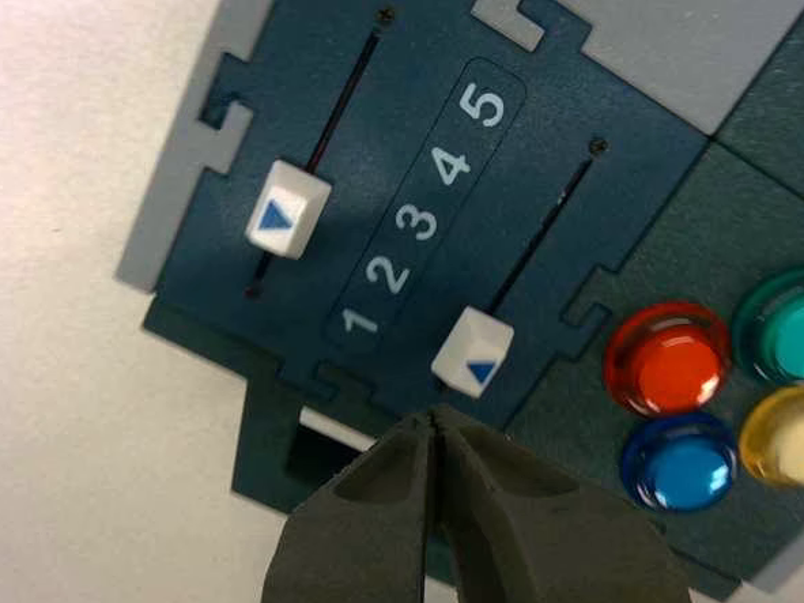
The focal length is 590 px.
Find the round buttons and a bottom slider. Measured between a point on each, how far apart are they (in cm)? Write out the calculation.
Round buttons: pixel (668, 361), depth ≈ 14.9 cm
Bottom slider: pixel (472, 349), depth ≈ 14.1 cm
Difference across the image ≈ 5.1 cm
Depth difference = 14.9 - 14.1 = 0.8 cm
Distance = √(difference across the image² + depth difference²) = √(5.1² + 0.8²) = 5.2 cm
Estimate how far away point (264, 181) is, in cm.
14.0
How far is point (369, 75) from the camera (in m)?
0.131
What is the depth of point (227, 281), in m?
0.149
